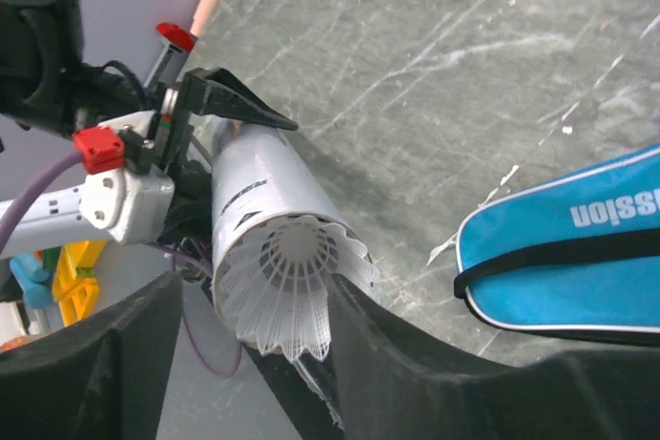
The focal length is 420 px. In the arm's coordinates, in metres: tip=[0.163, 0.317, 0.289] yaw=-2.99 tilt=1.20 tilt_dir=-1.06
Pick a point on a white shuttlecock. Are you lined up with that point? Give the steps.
White shuttlecock: at (279, 264)
Going straight down, the gripper lands at: (471, 295)
Offset right in the picture ≈ -0.023 m
Offset up in the picture ≈ 0.010 m
Picture right, in the arm's axes = (cos(yaw), sin(yaw)) = (cos(-2.99), sin(-2.99)) = (-0.989, -0.151)
Picture up, in the arm's axes = (-sin(yaw), cos(yaw)) = (0.151, -0.989)
Move = offset right × picture right + offset up × picture up = -0.023 × (-0.989, -0.151) + 0.010 × (0.151, -0.989) = (0.024, -0.006) m
Goal = tip + move = (0.163, 0.317) + (0.024, -0.006) = (0.187, 0.311) m
Distance to move = √(0.024² + (-0.006)²) = 0.025 m
Lined up (within 0.02 m)? 0.025 ≥ 0.02, so no
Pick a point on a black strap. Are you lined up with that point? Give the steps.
Black strap: at (636, 243)
Going straight down, the gripper lands at: (471, 295)
Offset right in the picture ≈ 0.106 m
Offset up in the picture ≈ 0.032 m
Picture right, in the arm's axes = (cos(yaw), sin(yaw)) = (cos(-2.99), sin(-2.99)) = (-0.989, -0.151)
Picture up, in the arm's axes = (-sin(yaw), cos(yaw)) = (0.151, -0.989)
Move = offset right × picture right + offset up × picture up = 0.106 × (-0.989, -0.151) + 0.032 × (0.151, -0.989) = (-0.100, -0.048) m
Goal = tip + move = (0.163, 0.317) + (-0.100, -0.048) = (0.063, 0.269) m
Distance to move = √((-0.100)² + (-0.048)²) = 0.111 m
Lined up (within 0.02 m)? 0.111 ≥ 0.02, so no
